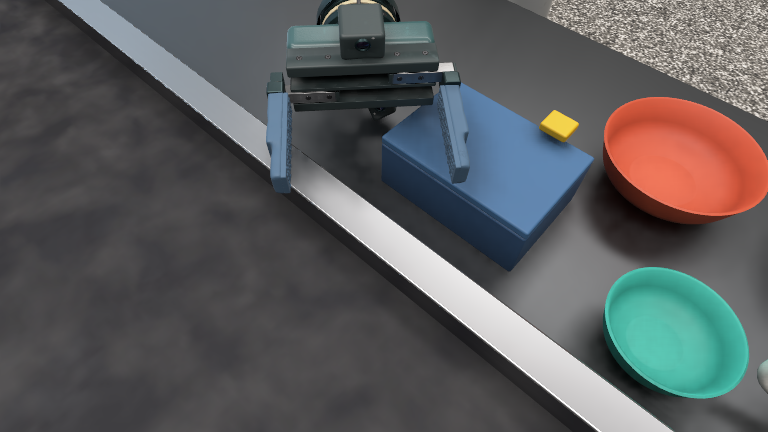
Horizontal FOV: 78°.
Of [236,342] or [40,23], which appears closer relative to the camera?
[236,342]

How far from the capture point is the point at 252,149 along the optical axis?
1.234 ft

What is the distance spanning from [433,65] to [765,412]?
332 millimetres

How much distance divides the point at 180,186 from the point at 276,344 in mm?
160

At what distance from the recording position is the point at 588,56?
0.54 metres

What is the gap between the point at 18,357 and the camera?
30.6 centimetres

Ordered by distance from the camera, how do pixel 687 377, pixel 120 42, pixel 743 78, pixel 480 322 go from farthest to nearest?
pixel 743 78, pixel 120 42, pixel 687 377, pixel 480 322

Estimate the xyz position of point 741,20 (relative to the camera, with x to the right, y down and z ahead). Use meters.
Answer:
(1.510, -0.826, 2.022)

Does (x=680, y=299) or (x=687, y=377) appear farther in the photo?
(x=680, y=299)

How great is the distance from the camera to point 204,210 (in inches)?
14.68

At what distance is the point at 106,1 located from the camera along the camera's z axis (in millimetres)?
591

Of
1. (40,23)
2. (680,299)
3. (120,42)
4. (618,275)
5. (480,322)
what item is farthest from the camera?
(40,23)

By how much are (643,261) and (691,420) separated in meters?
0.12

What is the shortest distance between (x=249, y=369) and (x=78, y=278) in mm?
145

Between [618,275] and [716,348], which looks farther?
[618,275]

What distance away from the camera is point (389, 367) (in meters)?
0.31

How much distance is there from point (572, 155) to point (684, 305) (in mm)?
138

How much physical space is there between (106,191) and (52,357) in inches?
5.27

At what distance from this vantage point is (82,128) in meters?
0.42

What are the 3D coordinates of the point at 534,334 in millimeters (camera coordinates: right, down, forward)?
(92, 73, 293)

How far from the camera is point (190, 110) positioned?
16.12 inches

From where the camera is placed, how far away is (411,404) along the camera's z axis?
29.3cm

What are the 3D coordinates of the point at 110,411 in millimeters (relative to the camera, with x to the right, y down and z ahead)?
(-165, 118, 289)
